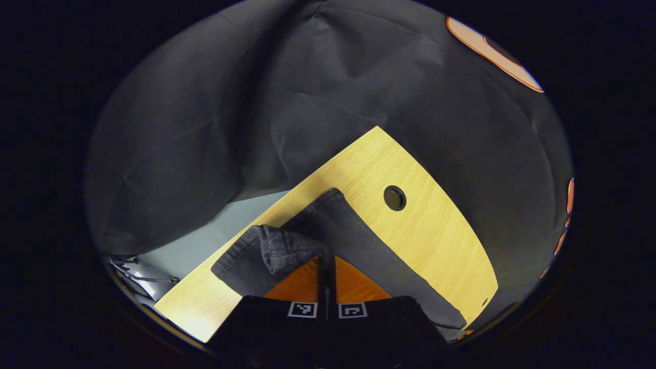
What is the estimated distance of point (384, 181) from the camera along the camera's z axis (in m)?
0.324

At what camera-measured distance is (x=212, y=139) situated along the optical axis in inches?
15.28

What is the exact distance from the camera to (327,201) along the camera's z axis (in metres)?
0.262

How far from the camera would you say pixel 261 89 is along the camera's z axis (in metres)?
0.385

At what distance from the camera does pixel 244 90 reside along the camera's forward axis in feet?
1.103

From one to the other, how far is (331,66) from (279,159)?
1.647 feet

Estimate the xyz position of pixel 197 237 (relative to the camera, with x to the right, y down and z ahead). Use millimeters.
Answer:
(-792, 342, 725)

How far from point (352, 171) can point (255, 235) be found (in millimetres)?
214

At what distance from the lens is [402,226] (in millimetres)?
291

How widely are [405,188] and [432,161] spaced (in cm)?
15.5

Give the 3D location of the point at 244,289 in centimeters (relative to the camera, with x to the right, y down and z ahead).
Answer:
(-11.5, 16.0, 16.6)

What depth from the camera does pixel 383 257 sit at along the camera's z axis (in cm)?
25.1

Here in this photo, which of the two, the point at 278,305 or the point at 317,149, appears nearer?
the point at 278,305

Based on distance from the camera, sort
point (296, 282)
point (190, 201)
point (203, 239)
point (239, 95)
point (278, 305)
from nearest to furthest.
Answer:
point (278, 305)
point (296, 282)
point (239, 95)
point (190, 201)
point (203, 239)

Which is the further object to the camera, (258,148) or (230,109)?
(258,148)

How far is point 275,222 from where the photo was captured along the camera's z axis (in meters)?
0.229

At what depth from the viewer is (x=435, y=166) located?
0.383m

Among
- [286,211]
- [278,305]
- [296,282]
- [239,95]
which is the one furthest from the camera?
[239,95]

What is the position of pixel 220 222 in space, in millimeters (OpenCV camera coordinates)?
(-631, 229, 809)

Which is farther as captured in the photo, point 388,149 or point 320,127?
point 320,127

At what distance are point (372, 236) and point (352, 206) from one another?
69mm

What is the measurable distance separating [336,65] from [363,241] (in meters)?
0.503

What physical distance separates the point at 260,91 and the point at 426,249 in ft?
2.120
